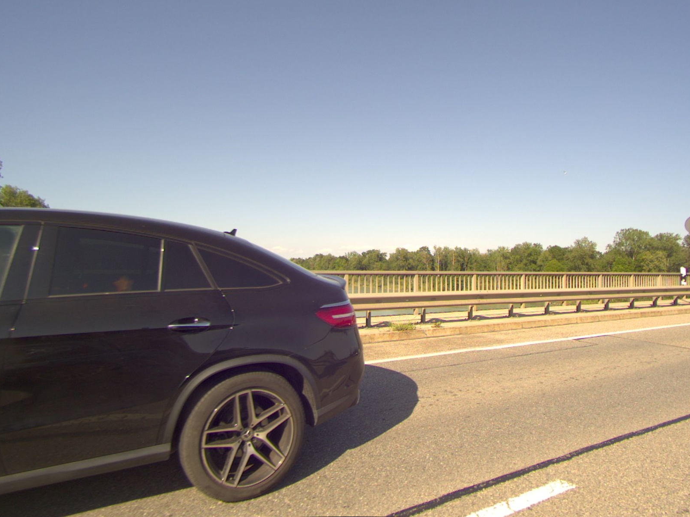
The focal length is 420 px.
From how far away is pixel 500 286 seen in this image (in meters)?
11.5

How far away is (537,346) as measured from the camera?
720cm

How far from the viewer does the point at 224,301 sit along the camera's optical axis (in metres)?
2.59

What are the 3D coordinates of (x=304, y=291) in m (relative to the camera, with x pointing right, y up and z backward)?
(-0.28, -0.22, -2.96)

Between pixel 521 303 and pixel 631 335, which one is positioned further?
pixel 521 303

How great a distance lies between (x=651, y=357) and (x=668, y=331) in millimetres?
3149

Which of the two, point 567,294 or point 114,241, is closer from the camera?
point 114,241

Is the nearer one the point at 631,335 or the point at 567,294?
the point at 631,335

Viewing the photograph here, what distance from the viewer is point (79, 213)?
250cm

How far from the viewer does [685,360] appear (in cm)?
625

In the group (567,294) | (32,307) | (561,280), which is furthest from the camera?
(561,280)

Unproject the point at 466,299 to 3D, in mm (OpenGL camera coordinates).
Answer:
(2566, -820, -8861)

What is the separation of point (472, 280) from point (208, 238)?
363 inches

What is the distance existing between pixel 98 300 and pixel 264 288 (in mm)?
953

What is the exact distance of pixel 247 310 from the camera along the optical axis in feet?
8.48

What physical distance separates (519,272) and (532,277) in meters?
0.52

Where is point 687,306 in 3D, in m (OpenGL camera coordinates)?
(10.84, -1.47, -13.21)

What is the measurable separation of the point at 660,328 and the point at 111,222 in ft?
35.6

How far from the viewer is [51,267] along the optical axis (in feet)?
8.48

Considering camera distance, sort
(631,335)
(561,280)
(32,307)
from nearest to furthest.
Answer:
1. (32,307)
2. (631,335)
3. (561,280)

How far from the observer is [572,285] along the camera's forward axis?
13.0 meters

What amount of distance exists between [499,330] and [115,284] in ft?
24.9

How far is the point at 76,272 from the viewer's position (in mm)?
2661
